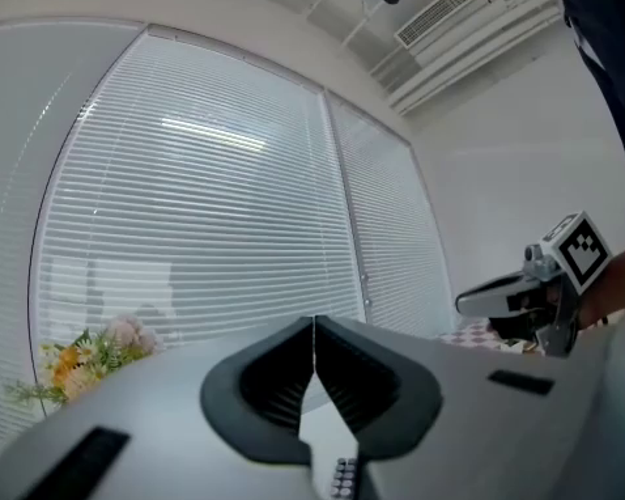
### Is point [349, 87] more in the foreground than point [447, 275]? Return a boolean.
true

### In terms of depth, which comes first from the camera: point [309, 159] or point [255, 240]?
Point [255, 240], by the look of it.

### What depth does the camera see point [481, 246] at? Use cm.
Somewhere near 125 centimeters.

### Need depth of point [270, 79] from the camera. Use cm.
74 centimeters from the camera.

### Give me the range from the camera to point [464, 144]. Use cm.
About 130 centimeters.

